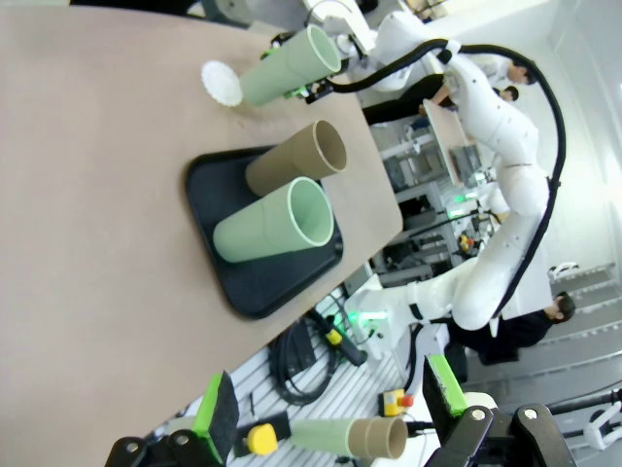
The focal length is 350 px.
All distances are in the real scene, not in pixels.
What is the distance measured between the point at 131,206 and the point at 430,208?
252.5 cm

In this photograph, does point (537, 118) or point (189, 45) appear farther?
point (537, 118)

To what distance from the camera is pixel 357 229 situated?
0.837m

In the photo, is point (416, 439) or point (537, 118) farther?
point (537, 118)

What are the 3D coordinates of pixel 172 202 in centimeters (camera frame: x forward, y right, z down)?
(46.0, -19.0, -5.0)

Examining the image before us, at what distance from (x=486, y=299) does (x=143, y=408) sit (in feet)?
2.425

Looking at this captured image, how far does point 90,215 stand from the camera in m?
0.360

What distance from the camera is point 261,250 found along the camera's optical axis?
45.2 cm

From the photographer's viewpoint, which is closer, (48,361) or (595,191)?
(48,361)

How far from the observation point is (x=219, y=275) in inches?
18.90

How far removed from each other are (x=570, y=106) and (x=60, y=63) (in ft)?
14.713

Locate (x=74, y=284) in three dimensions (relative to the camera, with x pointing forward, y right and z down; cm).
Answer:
(32.7, -25.9, 4.9)

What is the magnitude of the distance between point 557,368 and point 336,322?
3.325 metres

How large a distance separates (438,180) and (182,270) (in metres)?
2.104

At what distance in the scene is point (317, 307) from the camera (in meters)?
0.878

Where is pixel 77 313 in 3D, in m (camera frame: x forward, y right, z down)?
(0.321, -0.254, 0.081)

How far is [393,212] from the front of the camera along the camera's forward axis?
40.85 inches

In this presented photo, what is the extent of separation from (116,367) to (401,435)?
0.535 m

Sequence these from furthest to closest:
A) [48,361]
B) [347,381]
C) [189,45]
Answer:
[347,381], [189,45], [48,361]

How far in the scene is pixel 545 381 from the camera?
9.435ft

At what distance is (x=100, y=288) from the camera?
35.1cm

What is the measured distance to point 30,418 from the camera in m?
0.241

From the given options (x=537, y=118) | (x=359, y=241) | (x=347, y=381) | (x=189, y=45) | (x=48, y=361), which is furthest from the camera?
(x=537, y=118)
